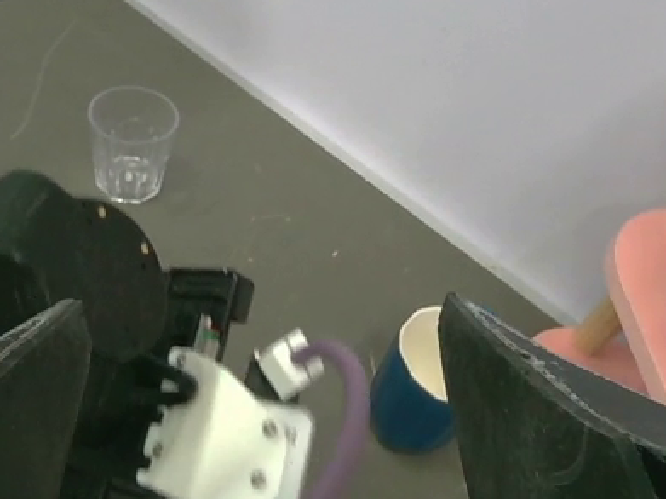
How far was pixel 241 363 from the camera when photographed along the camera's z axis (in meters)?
0.58

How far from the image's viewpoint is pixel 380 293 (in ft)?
2.20

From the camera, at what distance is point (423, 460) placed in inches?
22.26

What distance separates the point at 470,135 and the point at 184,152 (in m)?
0.31

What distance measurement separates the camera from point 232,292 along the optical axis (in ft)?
1.05

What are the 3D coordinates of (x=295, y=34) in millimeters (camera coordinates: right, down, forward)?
(-45, -255, 783)

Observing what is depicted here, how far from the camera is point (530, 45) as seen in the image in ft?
2.06

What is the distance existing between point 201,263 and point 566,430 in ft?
1.86

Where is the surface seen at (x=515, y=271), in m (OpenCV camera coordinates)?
(0.198, 0.023, 0.747)

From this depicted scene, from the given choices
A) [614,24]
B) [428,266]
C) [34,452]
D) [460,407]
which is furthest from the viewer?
[428,266]

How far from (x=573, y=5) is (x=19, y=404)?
1.972 ft

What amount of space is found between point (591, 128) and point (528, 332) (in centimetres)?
20.9

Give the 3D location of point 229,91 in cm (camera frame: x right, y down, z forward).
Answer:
(-13.0, -19.7, 81.6)

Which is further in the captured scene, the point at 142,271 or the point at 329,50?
the point at 329,50

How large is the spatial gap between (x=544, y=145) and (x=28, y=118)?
538mm

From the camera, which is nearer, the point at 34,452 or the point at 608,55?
the point at 34,452

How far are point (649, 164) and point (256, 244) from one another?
37.2cm

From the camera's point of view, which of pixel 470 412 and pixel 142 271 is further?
pixel 142 271

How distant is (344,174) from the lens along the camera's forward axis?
771 millimetres

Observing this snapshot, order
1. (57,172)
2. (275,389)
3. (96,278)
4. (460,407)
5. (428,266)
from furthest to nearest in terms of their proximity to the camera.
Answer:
(428,266)
(57,172)
(275,389)
(96,278)
(460,407)

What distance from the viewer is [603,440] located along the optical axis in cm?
8.1

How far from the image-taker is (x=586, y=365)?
0.64 meters

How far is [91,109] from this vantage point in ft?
1.95
